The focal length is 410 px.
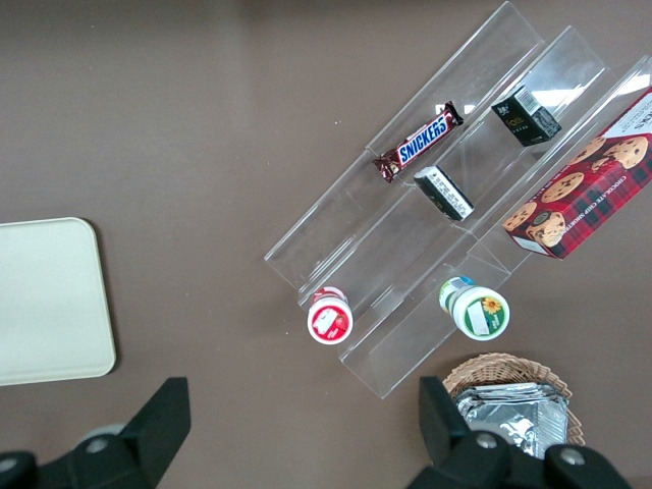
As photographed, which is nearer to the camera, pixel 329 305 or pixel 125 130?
pixel 329 305

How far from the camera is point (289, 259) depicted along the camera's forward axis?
62.3 cm

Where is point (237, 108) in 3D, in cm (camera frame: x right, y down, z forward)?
(-13.9, -19.7, 59.8)

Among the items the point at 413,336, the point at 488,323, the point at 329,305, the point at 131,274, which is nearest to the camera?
the point at 488,323

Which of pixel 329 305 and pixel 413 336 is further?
pixel 413 336

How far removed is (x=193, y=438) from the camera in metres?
0.652

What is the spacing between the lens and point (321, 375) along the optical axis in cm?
64.6

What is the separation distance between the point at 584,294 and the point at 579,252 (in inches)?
2.71

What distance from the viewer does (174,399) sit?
12.7 cm

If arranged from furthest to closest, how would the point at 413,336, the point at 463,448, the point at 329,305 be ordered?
the point at 413,336, the point at 329,305, the point at 463,448

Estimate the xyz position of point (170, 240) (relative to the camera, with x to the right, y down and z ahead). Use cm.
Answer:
(-24.7, -0.1, 61.9)

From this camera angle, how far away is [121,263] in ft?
2.043

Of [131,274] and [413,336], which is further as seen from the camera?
[131,274]

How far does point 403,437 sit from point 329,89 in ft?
1.849

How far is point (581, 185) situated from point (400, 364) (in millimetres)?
323

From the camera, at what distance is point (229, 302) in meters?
0.631

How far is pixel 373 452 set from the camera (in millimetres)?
664

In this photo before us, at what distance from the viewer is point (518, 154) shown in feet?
1.959

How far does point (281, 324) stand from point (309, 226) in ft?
0.527

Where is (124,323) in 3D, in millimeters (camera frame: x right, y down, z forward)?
(-324, 128, 634)

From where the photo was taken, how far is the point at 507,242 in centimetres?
52.7

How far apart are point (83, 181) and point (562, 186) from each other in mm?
638

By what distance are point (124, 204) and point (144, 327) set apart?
0.193m
